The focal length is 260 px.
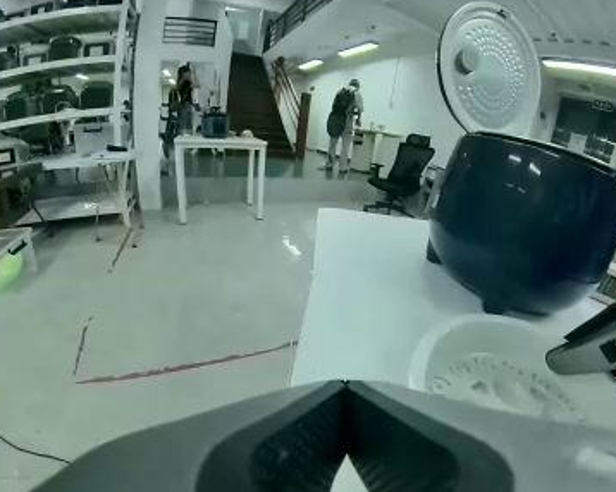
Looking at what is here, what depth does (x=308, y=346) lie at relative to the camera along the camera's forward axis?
22.7cm

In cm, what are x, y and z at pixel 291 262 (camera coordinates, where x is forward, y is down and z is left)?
(190.4, 12.0, 12.1)

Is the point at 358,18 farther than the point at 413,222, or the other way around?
the point at 358,18

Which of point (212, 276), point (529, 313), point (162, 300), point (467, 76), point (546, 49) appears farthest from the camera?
point (546, 49)

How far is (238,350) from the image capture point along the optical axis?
3.690 feet

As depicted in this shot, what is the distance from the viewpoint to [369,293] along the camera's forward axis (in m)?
0.311

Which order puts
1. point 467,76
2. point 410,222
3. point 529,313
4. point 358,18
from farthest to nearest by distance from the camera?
point 358,18 > point 410,222 > point 467,76 > point 529,313

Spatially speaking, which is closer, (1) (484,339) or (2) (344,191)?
(1) (484,339)

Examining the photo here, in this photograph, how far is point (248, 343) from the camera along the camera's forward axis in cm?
117.1

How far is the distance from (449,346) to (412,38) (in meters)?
4.952

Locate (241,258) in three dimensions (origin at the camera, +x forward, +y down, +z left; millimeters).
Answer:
(1875, 92, 482)

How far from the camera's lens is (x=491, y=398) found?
16.5 centimetres

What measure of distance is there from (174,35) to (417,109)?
19.958 ft

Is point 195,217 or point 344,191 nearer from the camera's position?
point 195,217

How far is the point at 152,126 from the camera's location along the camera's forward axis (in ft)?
7.587

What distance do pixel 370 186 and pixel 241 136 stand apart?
199.8 centimetres

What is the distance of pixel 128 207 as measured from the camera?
2267mm

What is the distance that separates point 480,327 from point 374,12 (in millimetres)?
4501

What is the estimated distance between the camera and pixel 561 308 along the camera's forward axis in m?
0.253

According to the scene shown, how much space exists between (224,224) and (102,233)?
110.2cm

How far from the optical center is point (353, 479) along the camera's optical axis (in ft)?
0.397

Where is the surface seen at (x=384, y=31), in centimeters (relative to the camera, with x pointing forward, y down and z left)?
(354.1, -363.4, -118.8)

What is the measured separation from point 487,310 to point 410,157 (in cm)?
316.1
